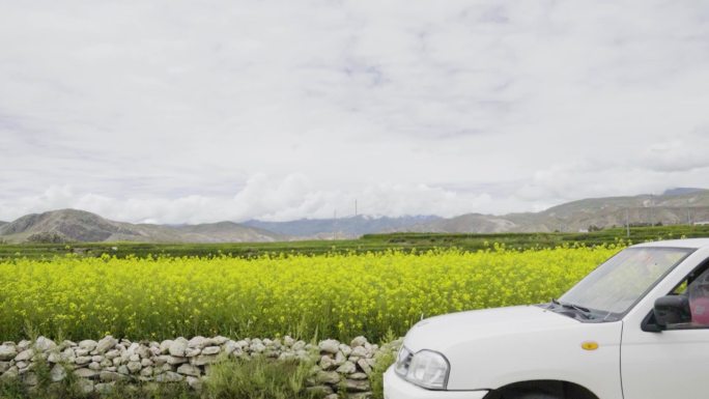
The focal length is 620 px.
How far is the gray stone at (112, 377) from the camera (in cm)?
770.3
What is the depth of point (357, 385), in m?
7.34
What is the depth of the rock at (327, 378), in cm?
731.6
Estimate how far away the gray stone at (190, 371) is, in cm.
768.0
